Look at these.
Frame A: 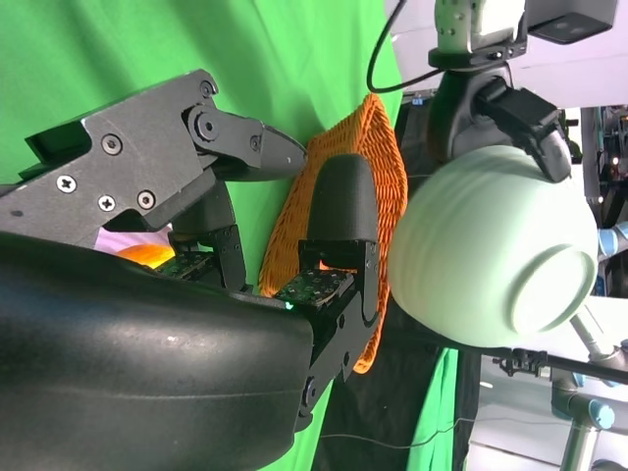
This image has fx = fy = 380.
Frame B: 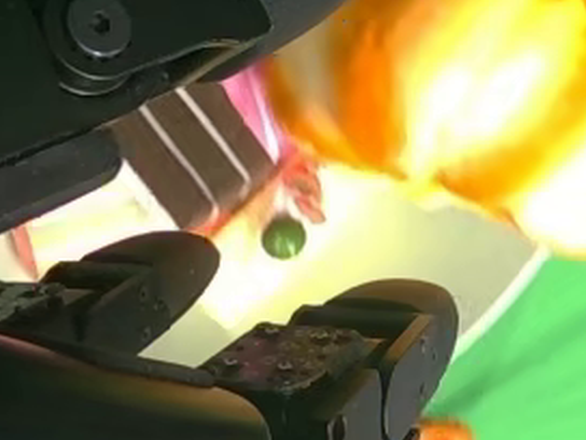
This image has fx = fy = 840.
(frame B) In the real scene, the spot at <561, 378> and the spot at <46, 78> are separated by 19.6 in, point to point.
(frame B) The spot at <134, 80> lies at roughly 3.3 in from the camera.
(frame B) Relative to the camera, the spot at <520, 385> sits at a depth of 20.0 in.
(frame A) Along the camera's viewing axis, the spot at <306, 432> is 18.9 in out.
